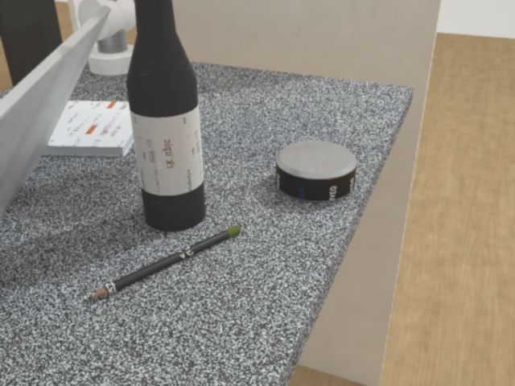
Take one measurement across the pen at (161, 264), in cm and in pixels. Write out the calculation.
Actual size ≈ 14.7 cm
Opposite edges: (87, 298), (240, 228)
Size in pixels = √((240 - 87)² + (298 - 228)²) = 168 px
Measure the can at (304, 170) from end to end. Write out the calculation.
Actual size ≈ 8.0 cm
Opposite edges: (276, 169), (355, 173)
Size in pixels = √((355 - 276)² + (173 - 169)²) = 79 px
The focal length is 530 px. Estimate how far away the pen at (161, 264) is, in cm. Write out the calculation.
Depth = focal length × actual size / size in pixels = 530 × 14.7 / 168 = 46.4 cm
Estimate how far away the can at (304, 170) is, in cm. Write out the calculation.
Depth = focal length × actual size / size in pixels = 530 × 8.0 / 79 = 53.7 cm
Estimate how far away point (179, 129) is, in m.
0.448
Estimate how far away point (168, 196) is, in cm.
47.6
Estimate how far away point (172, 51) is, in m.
0.425
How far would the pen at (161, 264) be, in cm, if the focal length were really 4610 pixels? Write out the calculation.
Depth = focal length × actual size / size in pixels = 4610 × 14.7 / 168 = 403.4 cm
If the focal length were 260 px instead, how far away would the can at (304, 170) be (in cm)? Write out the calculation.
Depth = focal length × actual size / size in pixels = 260 × 8.0 / 79 = 26.3 cm
